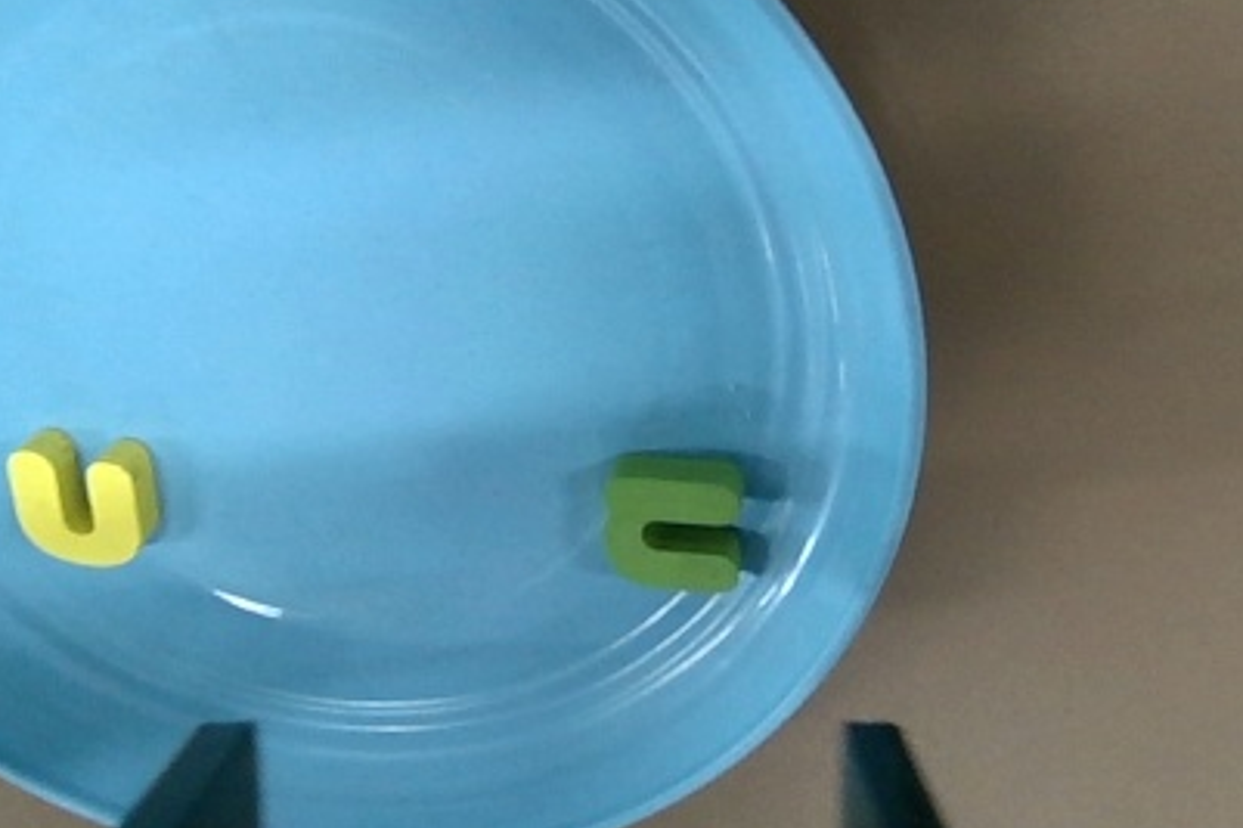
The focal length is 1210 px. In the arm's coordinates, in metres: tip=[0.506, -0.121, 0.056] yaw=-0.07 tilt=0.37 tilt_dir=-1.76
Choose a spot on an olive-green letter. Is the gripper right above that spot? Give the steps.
Olive-green letter: pixel (680, 519)
Where the gripper would land: (580, 529)
Gap right in the picture: about 0.018 m
Gap up in the picture: about 0.007 m
Picture right, in the arm's axes = (cos(yaw), sin(yaw)) = (cos(-0.07), sin(-0.07)) = (0.998, -0.070)
Picture up, in the arm's axes = (-sin(yaw), cos(yaw)) = (0.070, 0.998)
Move = gap right * picture right + gap up * picture up = 0.018 * (0.998, -0.070) + 0.007 * (0.070, 0.998) = (0.018, 0.006) m
Goal = tip + move = (0.506, -0.121) + (0.018, 0.006) = (0.524, -0.115) m
Length of the move = sqrt(0.018^2 + 0.006^2) = 0.019 m
Lined up (within 0.02 m)? 0.019 < 0.02, so yes
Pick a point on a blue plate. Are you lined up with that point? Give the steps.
Blue plate: pixel (311, 175)
Where the gripper would land: (580, 529)
Gap right in the picture: about -0.040 m
Gap up in the picture: about 0.065 m
Picture right, in the arm's axes = (cos(yaw), sin(yaw)) = (cos(-0.07), sin(-0.07)) = (0.998, -0.070)
Picture up, in the arm's axes = (-sin(yaw), cos(yaw)) = (0.070, 0.998)
Move = gap right * picture right + gap up * picture up = -0.040 * (0.998, -0.070) + 0.065 * (0.070, 0.998) = (-0.035, 0.068) m
Goal = tip + move = (0.506, -0.121) + (-0.035, 0.068) = (0.471, -0.053) m
Length of the move = sqrt((-0.035)^2 + 0.068^2) = 0.076 m
Lined up (within 0.02 m)? 0.076 >= 0.02, so no
